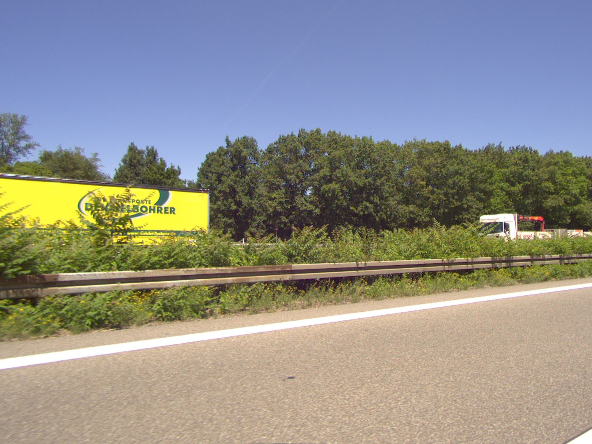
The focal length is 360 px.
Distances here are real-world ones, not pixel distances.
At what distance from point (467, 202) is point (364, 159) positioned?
736 inches

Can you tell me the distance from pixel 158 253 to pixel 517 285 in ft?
29.6

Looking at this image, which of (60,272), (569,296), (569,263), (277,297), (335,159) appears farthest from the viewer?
(335,159)

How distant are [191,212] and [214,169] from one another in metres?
39.0

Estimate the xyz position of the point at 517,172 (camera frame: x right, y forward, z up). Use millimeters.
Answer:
(42452, 71155, 9153)

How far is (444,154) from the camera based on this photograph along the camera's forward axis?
63343mm

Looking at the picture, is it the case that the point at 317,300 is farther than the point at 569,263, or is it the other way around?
the point at 569,263

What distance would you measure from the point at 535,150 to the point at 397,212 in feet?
119

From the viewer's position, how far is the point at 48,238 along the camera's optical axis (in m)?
5.94

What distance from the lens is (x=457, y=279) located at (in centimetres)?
966

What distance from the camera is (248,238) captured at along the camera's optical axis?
24.6ft

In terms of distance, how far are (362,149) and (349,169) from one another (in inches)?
186

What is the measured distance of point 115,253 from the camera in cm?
602

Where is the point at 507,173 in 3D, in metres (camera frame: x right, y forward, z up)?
(38.34, 67.13, 8.37)

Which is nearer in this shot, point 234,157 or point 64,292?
point 64,292

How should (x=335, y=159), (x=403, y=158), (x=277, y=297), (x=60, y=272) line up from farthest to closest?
1. (x=403, y=158)
2. (x=335, y=159)
3. (x=277, y=297)
4. (x=60, y=272)

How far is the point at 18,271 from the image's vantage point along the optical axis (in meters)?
5.04

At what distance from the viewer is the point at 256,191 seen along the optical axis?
57.2 metres

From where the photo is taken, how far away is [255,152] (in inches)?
2493

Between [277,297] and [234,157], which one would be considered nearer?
[277,297]

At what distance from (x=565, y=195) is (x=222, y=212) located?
69.6 metres

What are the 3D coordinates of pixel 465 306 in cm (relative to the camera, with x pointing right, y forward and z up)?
(319, 695, -154)

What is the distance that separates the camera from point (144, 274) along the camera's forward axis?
5917mm
